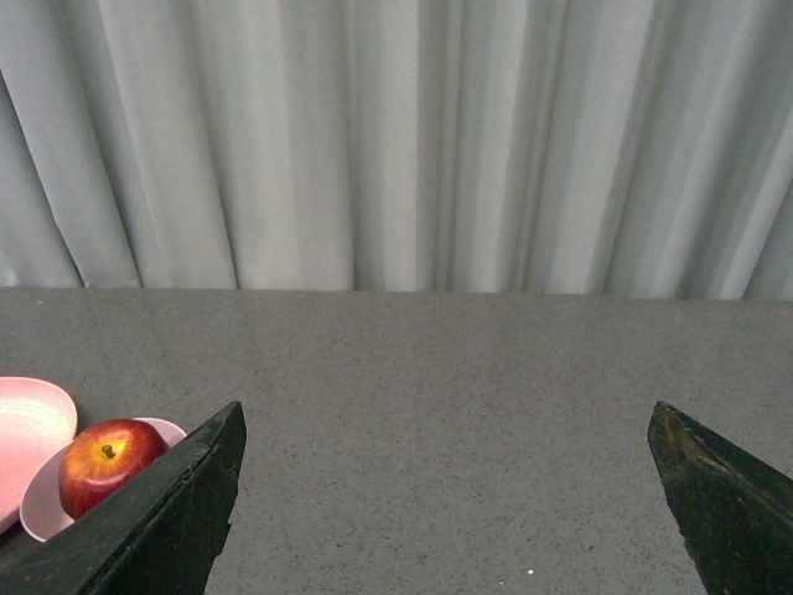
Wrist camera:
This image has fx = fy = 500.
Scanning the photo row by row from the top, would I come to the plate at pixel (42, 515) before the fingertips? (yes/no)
no

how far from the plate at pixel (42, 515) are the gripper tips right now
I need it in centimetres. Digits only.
41.9

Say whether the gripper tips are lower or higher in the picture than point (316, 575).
higher

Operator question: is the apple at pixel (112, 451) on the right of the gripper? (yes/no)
no

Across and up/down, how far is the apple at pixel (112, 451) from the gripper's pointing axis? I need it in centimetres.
21.3 to the left; 19.8 down

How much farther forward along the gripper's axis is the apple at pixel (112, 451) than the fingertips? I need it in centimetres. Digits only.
17.4

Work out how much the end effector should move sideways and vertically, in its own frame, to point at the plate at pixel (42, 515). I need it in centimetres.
28.2 to the left; 26.1 down

